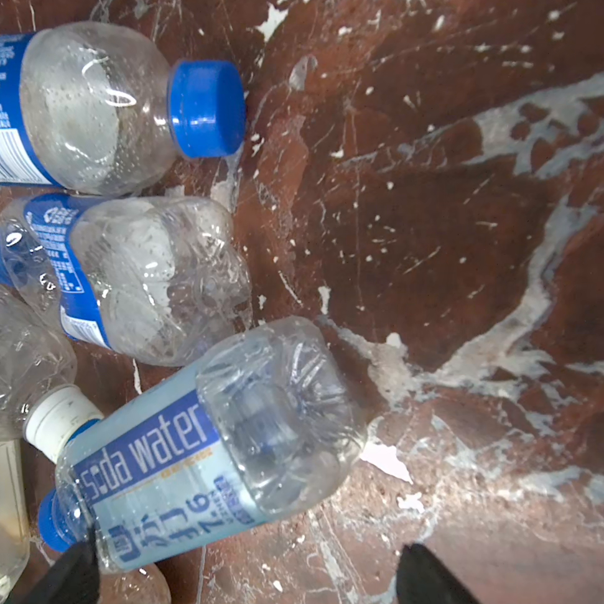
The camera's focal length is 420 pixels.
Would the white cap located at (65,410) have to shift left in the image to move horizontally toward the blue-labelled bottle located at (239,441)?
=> no
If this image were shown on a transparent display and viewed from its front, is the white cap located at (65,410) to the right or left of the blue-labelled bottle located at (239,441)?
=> left
